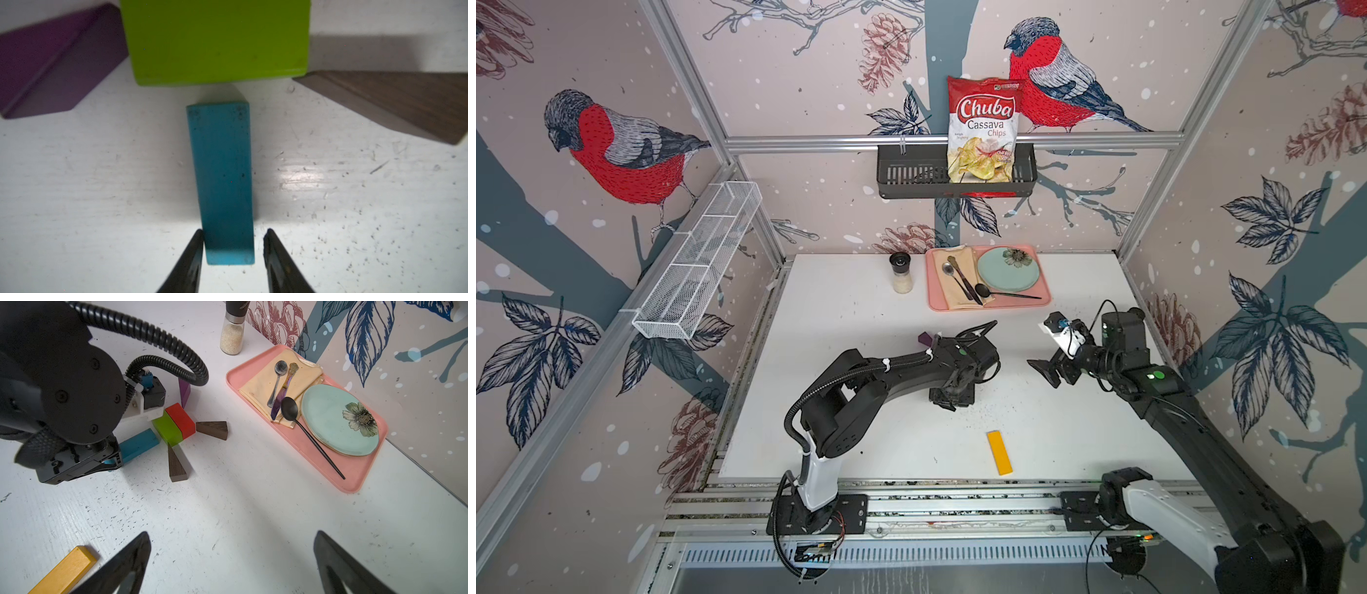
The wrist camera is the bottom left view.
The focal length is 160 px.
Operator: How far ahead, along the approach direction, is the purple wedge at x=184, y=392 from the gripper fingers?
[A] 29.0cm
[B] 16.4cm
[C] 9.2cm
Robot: [A]
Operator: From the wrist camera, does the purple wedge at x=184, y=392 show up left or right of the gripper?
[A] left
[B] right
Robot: [A]
